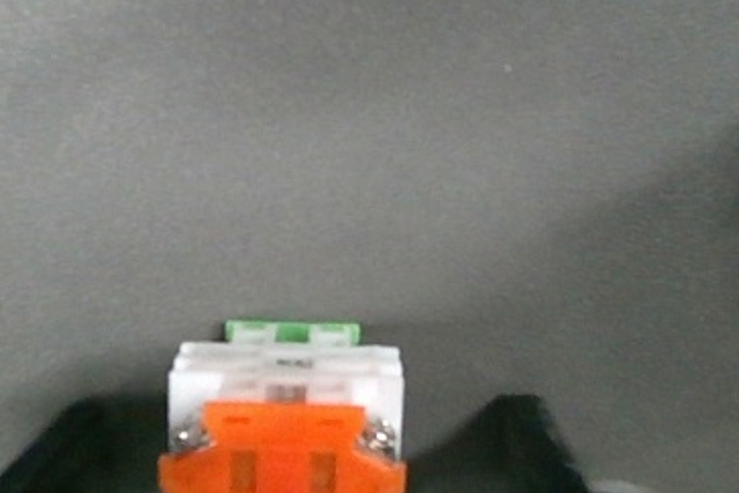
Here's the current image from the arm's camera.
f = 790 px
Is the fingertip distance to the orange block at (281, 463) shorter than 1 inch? No.
